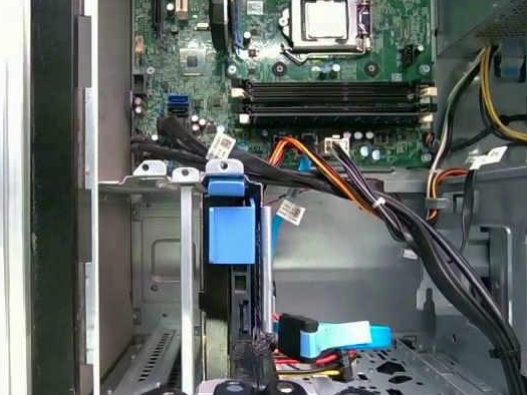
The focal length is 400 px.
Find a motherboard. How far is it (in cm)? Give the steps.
Position in the image: (260, 51)
Edges: (135, 63), (433, 63)
Size in the image = 433 - 135 = 298 px
Actual size ~ 24.4 cm
Distance = focal length * actual size / size in the image = 400 * 24.4 / 298 = 32.8 cm
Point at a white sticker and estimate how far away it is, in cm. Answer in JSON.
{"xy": [291, 212], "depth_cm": 28.4}
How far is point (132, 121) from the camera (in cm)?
32.2
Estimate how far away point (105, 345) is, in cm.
24.1
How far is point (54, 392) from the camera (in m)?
0.165
